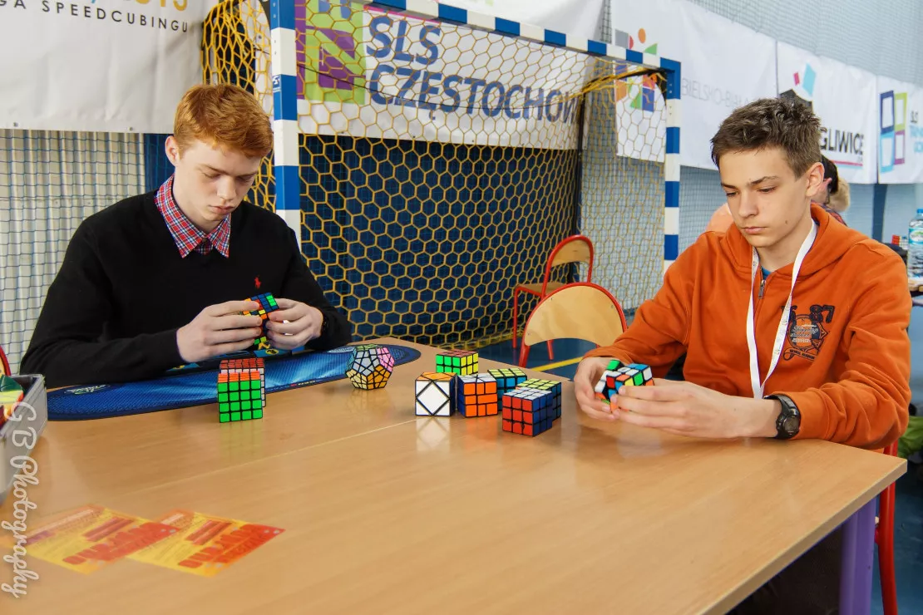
The white lanyard: less than 3 m from camera?
yes
does the camera sit more than 2.1 m from the orange hoodie
no
Tell me the distance from the viewpoint to the blue foam mat. Use m. Answer in a sentence.
That's 1.38 m.
The black sweater is how far from the camera? Use m. Tell me briefly.
1.57 m from the camera.
need distance the orange hoodie near (816, 343) to the white lanyard near (782, 322)
Use m. Tell me briefly.
Around 0.05 m.
